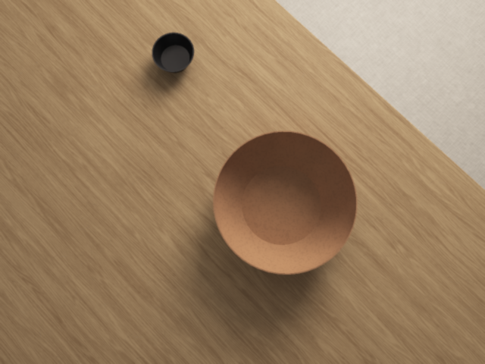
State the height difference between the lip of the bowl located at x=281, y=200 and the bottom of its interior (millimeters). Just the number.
70
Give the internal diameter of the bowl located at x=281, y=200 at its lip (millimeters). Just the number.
246
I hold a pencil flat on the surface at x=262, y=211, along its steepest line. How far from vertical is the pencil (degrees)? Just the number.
90
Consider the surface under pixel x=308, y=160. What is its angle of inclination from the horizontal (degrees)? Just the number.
44
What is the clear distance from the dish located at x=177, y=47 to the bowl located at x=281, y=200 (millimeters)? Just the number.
201
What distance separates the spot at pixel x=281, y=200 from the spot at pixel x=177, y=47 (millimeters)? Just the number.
376
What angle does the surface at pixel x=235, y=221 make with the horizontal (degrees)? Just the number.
42
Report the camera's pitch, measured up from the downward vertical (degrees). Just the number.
10
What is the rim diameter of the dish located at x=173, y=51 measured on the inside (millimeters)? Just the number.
78
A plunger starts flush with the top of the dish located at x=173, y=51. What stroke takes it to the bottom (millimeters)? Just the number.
27
